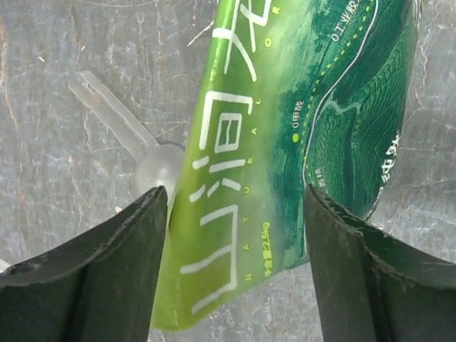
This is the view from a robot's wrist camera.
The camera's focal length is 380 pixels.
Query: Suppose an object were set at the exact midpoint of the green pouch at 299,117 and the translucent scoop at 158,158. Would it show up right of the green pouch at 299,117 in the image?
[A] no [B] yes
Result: [A]
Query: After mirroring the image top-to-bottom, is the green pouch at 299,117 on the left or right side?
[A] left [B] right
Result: [B]
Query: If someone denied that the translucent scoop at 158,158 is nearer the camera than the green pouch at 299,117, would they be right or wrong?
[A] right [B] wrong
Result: [A]
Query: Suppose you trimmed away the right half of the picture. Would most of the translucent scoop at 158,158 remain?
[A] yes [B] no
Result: [A]
